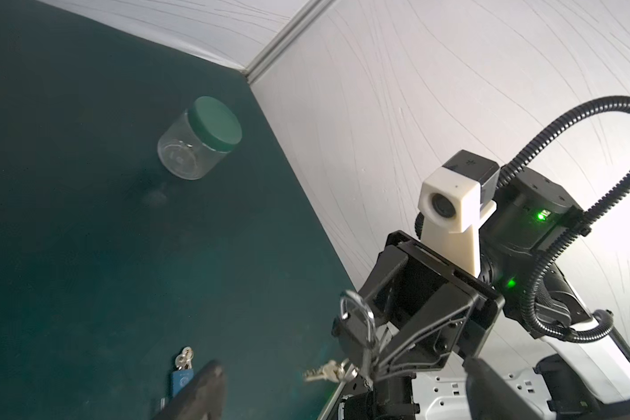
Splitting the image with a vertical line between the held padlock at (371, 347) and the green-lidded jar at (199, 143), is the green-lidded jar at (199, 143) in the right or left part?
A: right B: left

B

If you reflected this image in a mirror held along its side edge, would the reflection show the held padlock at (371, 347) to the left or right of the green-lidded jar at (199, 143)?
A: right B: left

B

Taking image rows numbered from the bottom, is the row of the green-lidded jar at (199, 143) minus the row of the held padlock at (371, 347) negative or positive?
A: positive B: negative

A

